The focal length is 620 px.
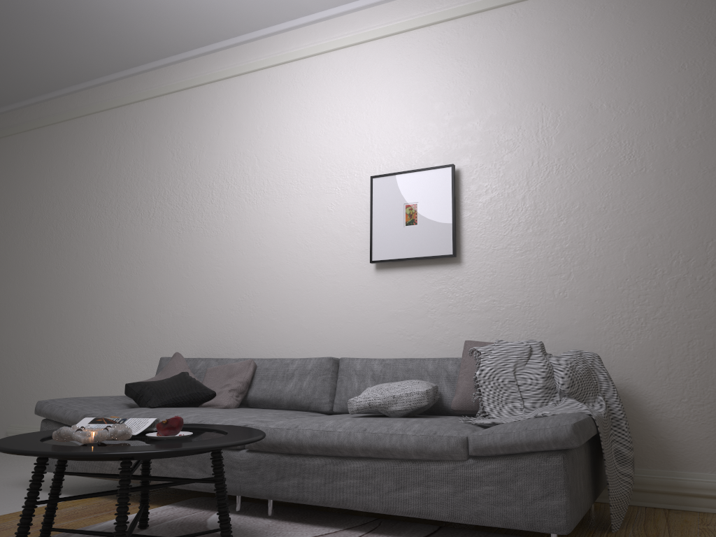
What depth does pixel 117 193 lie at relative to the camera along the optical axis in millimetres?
5229

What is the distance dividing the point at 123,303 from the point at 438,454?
11.5ft

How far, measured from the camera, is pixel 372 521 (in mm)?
2775

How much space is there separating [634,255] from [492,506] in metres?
1.66

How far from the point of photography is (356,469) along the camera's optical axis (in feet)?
8.53

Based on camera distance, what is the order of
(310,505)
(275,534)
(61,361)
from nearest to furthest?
(275,534)
(310,505)
(61,361)

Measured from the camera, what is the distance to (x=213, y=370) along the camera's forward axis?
398 cm

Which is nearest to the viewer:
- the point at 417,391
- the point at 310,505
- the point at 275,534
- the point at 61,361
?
the point at 275,534

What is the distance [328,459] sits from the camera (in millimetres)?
2677

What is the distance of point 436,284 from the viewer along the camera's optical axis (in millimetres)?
3801

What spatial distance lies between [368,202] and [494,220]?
882mm

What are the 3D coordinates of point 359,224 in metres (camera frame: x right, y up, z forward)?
(-0.16, 0.30, 4.11)

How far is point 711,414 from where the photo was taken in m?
3.05

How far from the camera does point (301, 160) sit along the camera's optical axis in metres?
4.40

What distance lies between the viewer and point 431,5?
4088mm

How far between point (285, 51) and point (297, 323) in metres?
2.02

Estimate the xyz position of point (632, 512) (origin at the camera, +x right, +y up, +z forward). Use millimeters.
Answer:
(1209, -1176, 2999)

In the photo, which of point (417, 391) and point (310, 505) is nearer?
point (417, 391)

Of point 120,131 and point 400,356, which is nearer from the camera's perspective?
point 400,356

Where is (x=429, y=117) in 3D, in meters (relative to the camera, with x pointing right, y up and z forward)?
(0.30, 0.98, 3.98)

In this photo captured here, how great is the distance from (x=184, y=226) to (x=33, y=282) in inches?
71.7

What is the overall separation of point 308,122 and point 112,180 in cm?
199
